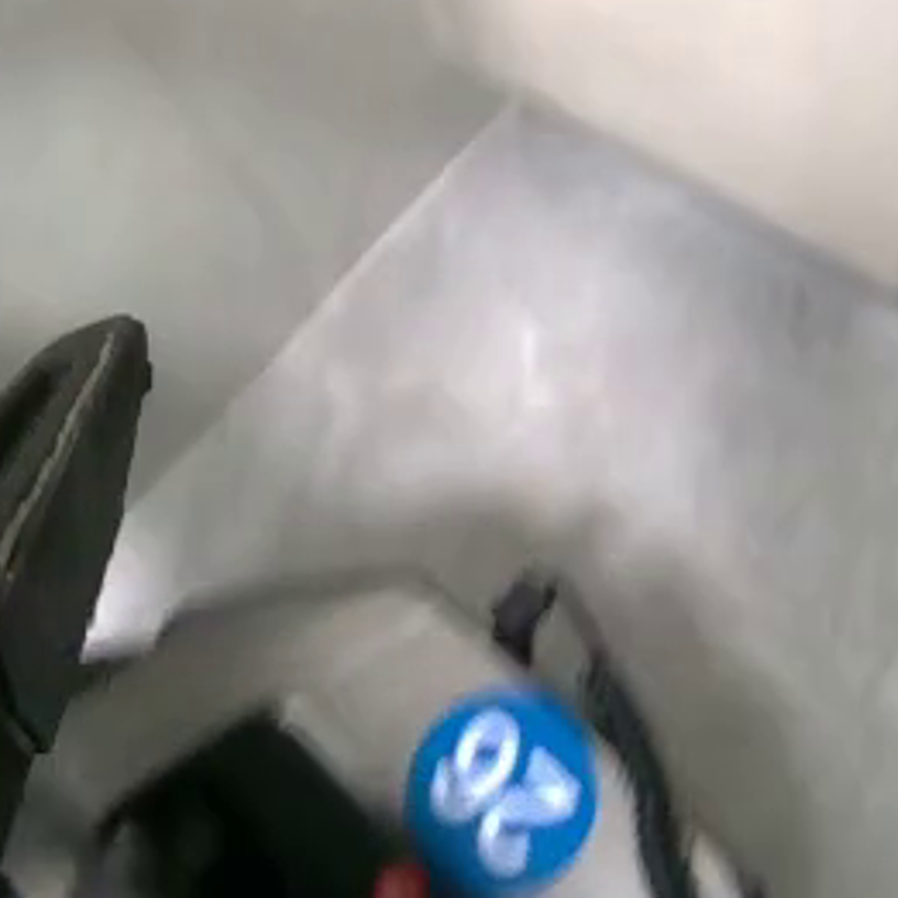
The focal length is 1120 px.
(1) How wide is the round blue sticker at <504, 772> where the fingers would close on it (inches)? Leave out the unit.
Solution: 3.9
